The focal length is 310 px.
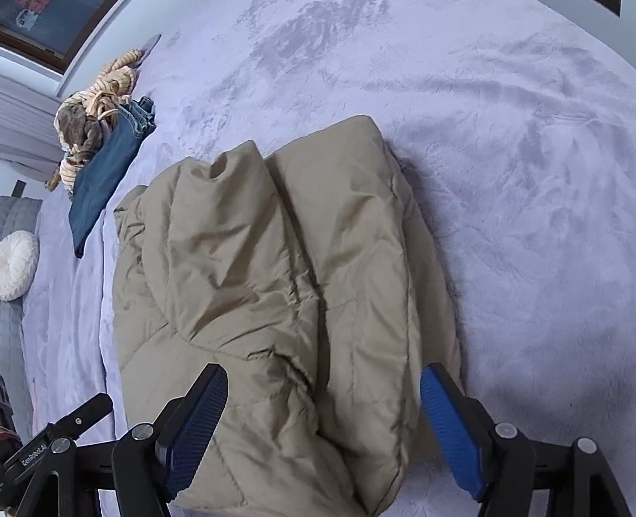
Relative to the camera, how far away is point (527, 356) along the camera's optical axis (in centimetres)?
17.5

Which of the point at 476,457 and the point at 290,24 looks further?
the point at 290,24

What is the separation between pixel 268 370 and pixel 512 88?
32.0 centimetres

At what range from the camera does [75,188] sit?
2.522ft

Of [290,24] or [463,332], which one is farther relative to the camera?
[290,24]

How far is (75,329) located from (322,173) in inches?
30.66

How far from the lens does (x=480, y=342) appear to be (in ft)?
0.647

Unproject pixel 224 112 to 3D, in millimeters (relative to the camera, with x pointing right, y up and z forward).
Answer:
(-157, 249, 468)

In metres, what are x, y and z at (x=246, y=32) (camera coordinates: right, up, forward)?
(-0.164, 0.532, 0.568)

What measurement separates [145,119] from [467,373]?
2.805 ft

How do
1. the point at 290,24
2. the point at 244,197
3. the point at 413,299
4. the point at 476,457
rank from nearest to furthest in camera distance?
the point at 476,457 → the point at 413,299 → the point at 244,197 → the point at 290,24

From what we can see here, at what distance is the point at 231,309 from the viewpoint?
202 mm

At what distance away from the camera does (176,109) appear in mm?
602

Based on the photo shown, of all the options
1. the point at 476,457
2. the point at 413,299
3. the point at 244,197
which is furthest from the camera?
the point at 244,197

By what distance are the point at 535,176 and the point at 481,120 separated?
7.3cm

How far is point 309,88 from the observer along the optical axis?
369 mm

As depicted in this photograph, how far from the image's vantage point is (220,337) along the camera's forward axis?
7.62 inches

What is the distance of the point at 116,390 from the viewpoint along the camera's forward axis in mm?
440

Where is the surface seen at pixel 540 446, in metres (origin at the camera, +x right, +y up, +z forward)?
(0.063, -0.051, 0.058)

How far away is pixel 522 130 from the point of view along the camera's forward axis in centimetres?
21.0

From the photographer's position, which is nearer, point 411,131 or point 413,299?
point 413,299

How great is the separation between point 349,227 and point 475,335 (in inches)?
4.77

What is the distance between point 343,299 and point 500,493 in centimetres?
15.6
